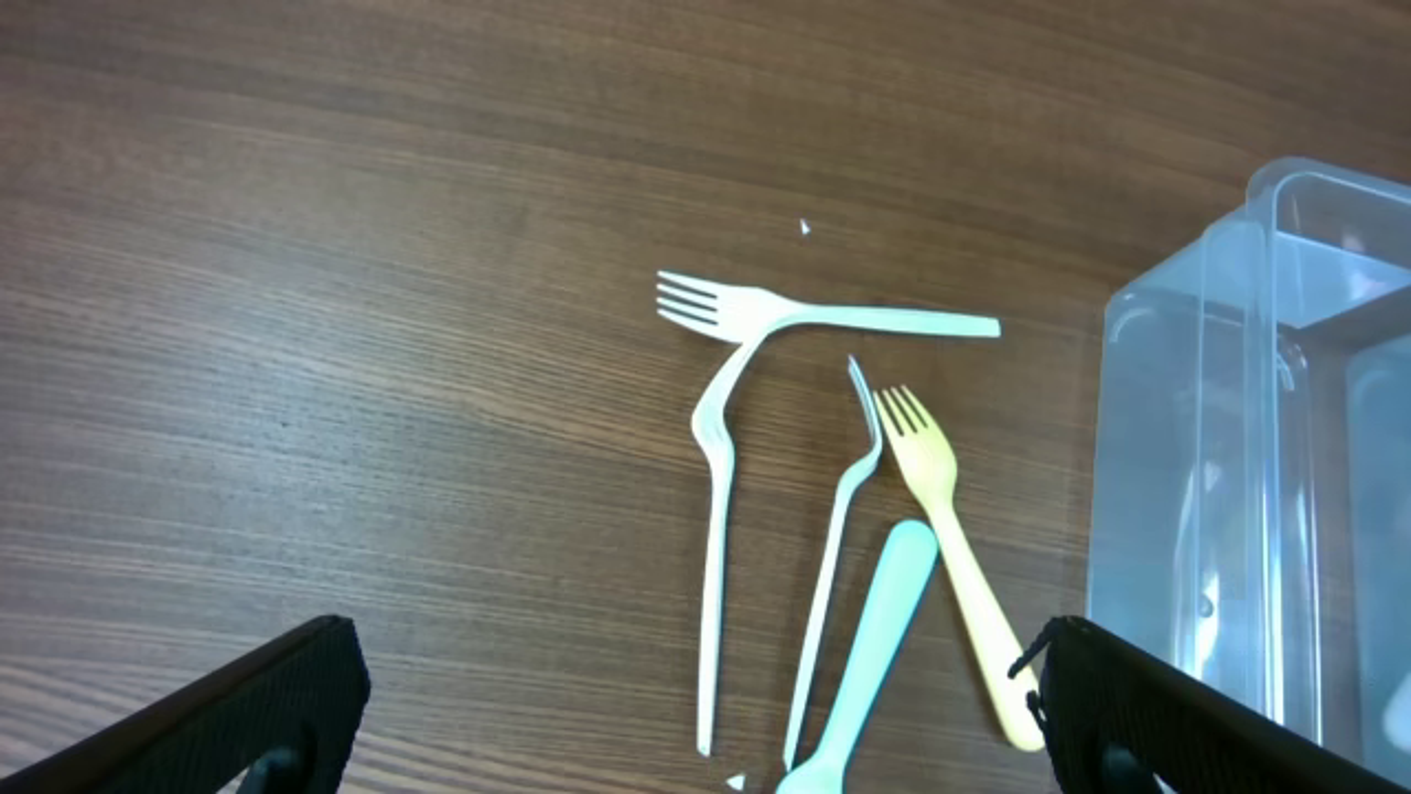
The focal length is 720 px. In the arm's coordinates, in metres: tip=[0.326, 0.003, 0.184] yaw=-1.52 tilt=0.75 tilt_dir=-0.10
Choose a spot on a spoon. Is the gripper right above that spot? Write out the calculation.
Spoon: at (909, 552)
Where the gripper would land: (636, 620)
Error right in the image ≈ 0.115 m
Error up in the image ≈ 0.027 m
Image right, in the arm's axes = (cos(yaw), sin(yaw)) = (cos(-1.52), sin(-1.52)) = (0.051, -0.999)
Image up, in the arm's axes = (-sin(yaw), cos(yaw)) = (0.999, 0.051)
Move = error right × image right + error up × image up = 0.115 × (0.051, -0.999) + 0.027 × (0.999, 0.051) = (0.033, -0.114) m
Target = tip + move = (0.326, 0.003) + (0.033, -0.114) = (0.359, -0.111) m
Distance to move = √(0.033² + (-0.114)²) = 0.119 m
Lined up (within 0.02 m)? 0.119 ≥ 0.02, so no
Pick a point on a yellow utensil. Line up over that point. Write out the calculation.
Yellow utensil: at (918, 442)
Where the gripper would land: (636, 620)
Error right in the image ≈ 0.121 m
Error up in the image ≈ 0.076 m
Image right, in the arm's axes = (cos(yaw), sin(yaw)) = (cos(-1.52), sin(-1.52)) = (0.051, -0.999)
Image up, in the arm's axes = (-sin(yaw), cos(yaw)) = (0.999, 0.051)
Move = error right × image right + error up × image up = 0.121 × (0.051, -0.999) + 0.076 × (0.999, 0.051) = (0.082, -0.117) m
Target = tip + move = (0.326, 0.003) + (0.082, -0.117) = (0.408, -0.114) m
Distance to move = √(0.082² + (-0.117)²) = 0.143 m
Lined up to begin with (within 0.02 m)? 0.143 ≥ 0.02, so no
